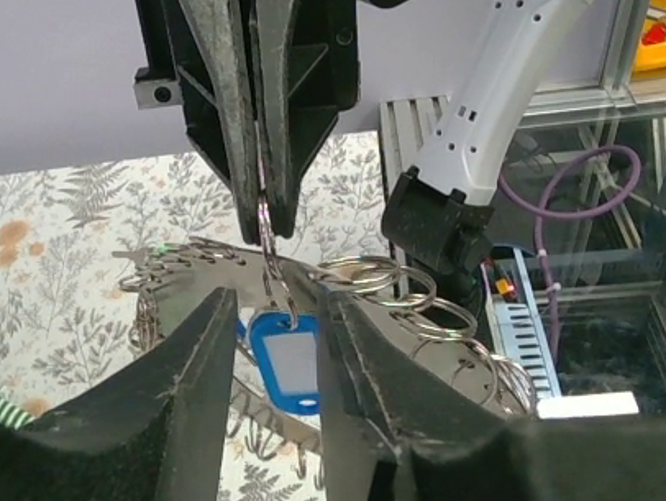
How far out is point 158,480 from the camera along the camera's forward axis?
62mm

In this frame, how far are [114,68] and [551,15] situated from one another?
56.3 cm

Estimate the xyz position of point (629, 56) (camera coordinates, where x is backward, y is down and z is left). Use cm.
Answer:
(-79.5, -23.8, -36.3)

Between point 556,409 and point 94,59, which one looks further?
point 94,59

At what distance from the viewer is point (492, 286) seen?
0.663 m

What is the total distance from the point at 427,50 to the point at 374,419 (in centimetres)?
80.1

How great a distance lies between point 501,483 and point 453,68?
856 mm

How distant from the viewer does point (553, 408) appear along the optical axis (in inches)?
21.87

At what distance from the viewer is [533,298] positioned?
64.7 centimetres

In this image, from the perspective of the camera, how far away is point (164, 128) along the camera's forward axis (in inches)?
35.00

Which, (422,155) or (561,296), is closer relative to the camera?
(422,155)

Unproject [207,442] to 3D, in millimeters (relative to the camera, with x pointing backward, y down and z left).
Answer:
(-99, 30, 19)

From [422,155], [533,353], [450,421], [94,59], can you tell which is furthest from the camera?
[94,59]

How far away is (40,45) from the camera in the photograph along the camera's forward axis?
0.778 meters

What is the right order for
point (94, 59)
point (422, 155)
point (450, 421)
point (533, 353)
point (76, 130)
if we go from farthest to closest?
point (76, 130) → point (94, 59) → point (533, 353) → point (422, 155) → point (450, 421)

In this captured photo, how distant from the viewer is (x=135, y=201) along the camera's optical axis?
0.804 metres

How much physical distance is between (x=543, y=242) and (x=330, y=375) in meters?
0.619

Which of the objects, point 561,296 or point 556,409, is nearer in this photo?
point 556,409

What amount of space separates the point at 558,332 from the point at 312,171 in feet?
1.139

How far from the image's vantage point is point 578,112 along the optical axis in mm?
819

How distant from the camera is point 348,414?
3.20 inches

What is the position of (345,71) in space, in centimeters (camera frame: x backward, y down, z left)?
(-21.3, -6.0, -0.4)

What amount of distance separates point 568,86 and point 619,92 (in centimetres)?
6.1
